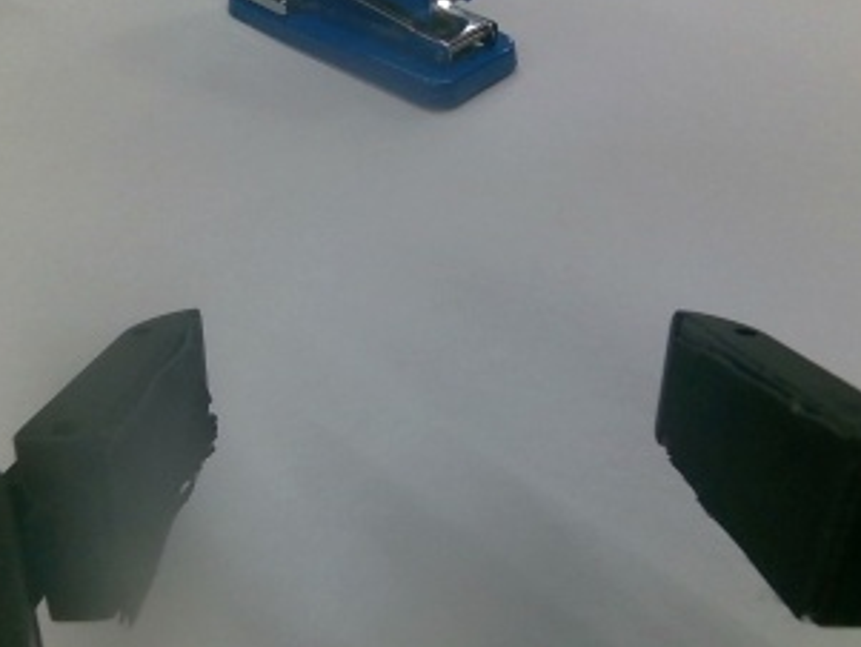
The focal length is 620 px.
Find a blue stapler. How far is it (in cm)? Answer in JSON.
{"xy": [376, 15], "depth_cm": 23.4}
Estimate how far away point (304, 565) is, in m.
0.124
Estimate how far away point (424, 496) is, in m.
0.132
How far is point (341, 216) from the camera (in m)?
0.190
